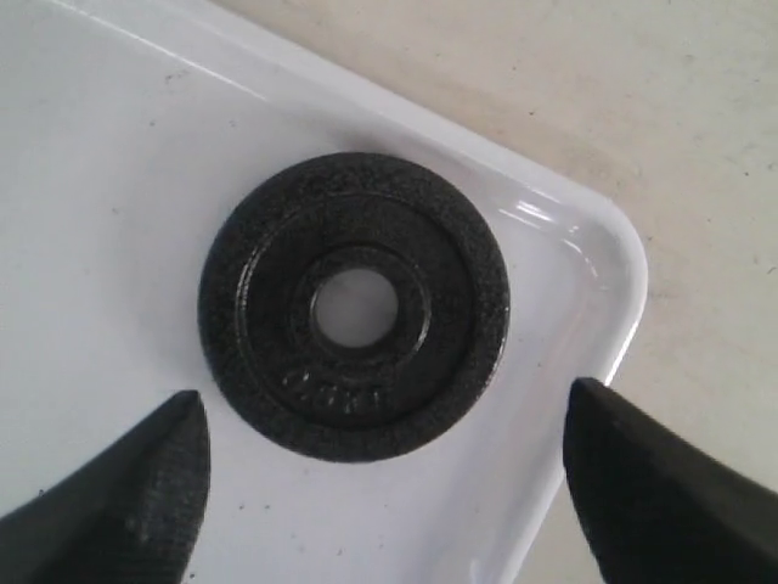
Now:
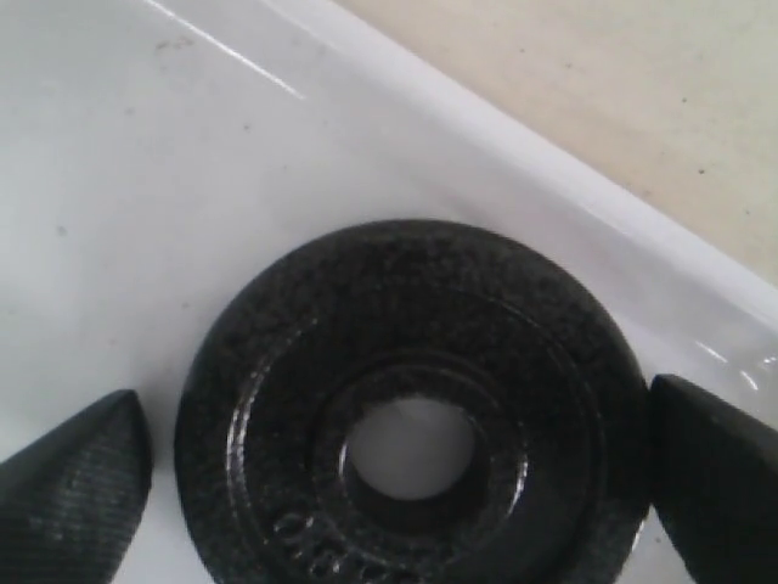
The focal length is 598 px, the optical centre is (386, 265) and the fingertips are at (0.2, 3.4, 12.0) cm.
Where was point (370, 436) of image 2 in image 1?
[327, 307]
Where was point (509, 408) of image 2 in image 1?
[415, 268]
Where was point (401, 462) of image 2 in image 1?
[350, 323]
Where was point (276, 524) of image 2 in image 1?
[284, 380]
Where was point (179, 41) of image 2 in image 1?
[180, 73]
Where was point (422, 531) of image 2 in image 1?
[375, 353]
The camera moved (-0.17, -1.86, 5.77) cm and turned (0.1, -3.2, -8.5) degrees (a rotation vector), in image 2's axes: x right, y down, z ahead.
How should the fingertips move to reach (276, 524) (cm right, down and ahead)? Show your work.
In image 1: (284, 380)
Lens distortion: small
With the camera's turn undone = (284, 380) rotated by (-0.1, 3.2, 8.5) degrees = (302, 366)
Shift in y = 366 - 524 = -158 px
Pixels from centre = 366 - 265 = 101 px
Depth = (focal length · move down - pixels from centre · move ahead) / shift = (598 · (-1.86) - 101 · 5.77) / (-158) = (-1112.28 - 582.77) / (-158) = -1695.05 / (-158) = 10.7 cm
Right of the camera = (x - centre x) · depth / focal length = (276 - 386) · 10.7 / 598 = -2.0 cm
Down from the camera = (y - centre y) · depth / focal length = (524 - 265) · 10.7 / 598 = 4.6 cm
Offset = (right, down, depth) - fingertips = (-2.0, 4.6, 10.7) - (0.2, 3.4, 12.0) = (-2.2, 1.2, -1.3) cm
Between the fingers? maybe
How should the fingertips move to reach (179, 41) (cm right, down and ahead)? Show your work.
In image 1: (180, 73)
Lens distortion: small
With the camera's turn undone = (180, 73) rotated by (-0.1, 3.2, 8.5) degrees = (246, 52)
Shift in x = 246 - 179 = 67 px
Pixels from centre = 246 - 386 = -140 px
Depth = (focal length · move right - pixels from centre · move ahead) / shift = (598 · (-0.17) - (-140) · 5.77) / 67 = (-101.66 - (-807.8)) / 67 = 706.14 / 67 = 10.5 cm
Right of the camera = (x - centre x) · depth / focal length = (179 - 386) · 10.5 / 598 = -3.6 cm
Down from the camera = (y - centre y) · depth / focal length = (41 - 265) · 10.5 / 598 = -3.9 cm
Offset = (right, down, depth) - fingertips = (-3.6, -3.9, 10.5) - (0.2, 3.4, 12.0) = (-3.8, -7.3, -1.5) cm
Between the fingers? no
